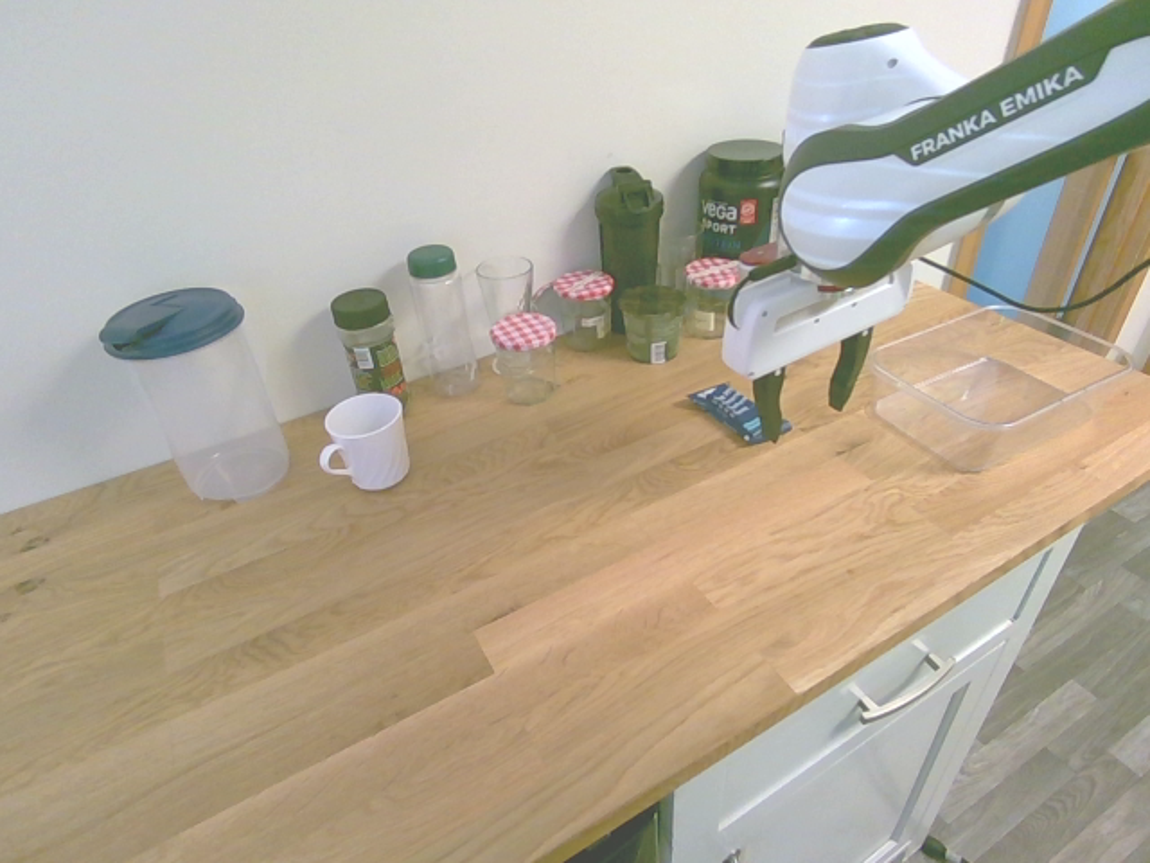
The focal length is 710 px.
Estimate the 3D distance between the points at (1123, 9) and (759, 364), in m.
0.34
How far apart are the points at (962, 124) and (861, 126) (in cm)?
7.2
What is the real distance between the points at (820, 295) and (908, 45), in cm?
19.2
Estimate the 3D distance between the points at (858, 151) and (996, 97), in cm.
7.6
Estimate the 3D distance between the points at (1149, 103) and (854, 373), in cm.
40.3
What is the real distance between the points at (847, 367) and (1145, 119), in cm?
39.3
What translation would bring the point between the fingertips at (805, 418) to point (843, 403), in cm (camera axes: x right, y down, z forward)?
3.9, -1.5, 0.3
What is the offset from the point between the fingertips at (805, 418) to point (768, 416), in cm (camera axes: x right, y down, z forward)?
-4.7, -0.1, -3.3
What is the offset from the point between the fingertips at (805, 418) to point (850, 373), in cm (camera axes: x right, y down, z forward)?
3.7, -4.4, -2.1
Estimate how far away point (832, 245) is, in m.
0.44
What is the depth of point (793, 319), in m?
0.61
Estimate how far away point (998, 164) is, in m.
0.36
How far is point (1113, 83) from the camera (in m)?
0.31
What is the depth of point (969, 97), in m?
0.36
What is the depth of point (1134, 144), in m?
0.33
